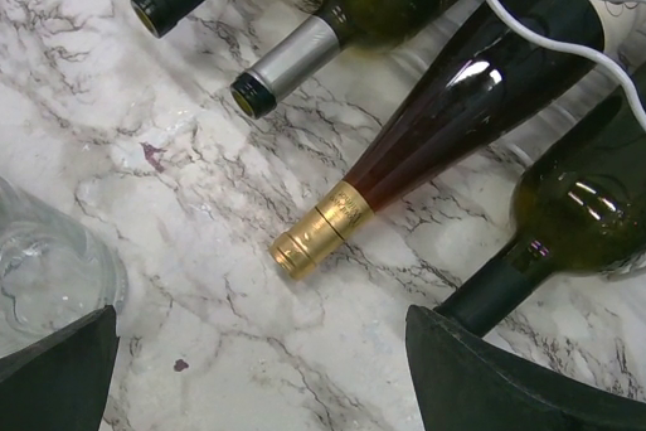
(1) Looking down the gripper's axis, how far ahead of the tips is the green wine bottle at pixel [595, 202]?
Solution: Still 10.0 cm.
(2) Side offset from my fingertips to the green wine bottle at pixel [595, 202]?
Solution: Something like 16.9 cm to the right.
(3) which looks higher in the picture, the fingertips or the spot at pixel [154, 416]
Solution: In the picture, the fingertips appear higher than the spot at pixel [154, 416].
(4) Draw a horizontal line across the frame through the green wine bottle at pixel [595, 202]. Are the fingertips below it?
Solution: Yes.
